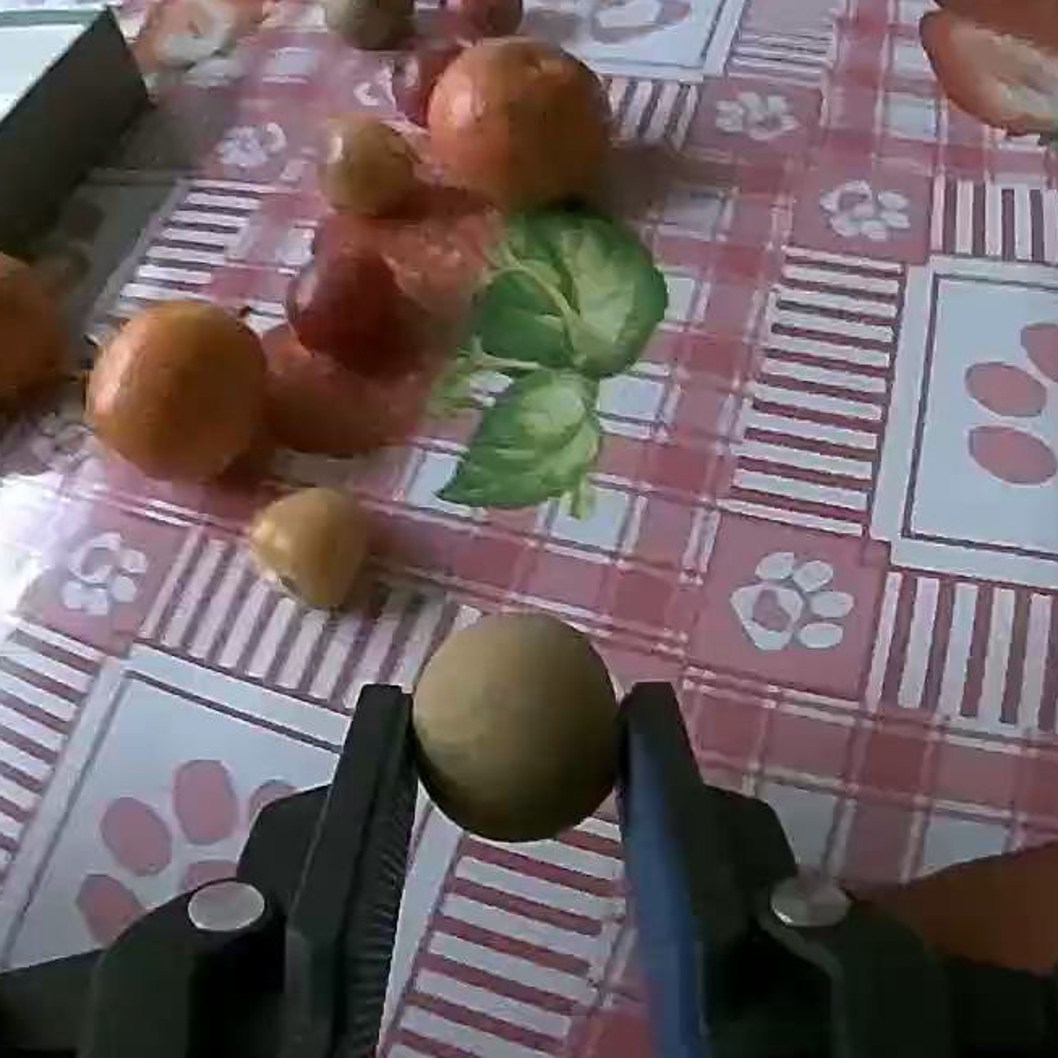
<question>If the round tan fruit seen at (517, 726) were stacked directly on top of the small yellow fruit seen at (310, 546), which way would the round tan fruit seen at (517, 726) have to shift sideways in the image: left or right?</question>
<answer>Left.</answer>
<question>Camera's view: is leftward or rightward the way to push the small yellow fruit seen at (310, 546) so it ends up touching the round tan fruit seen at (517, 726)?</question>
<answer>Rightward.</answer>
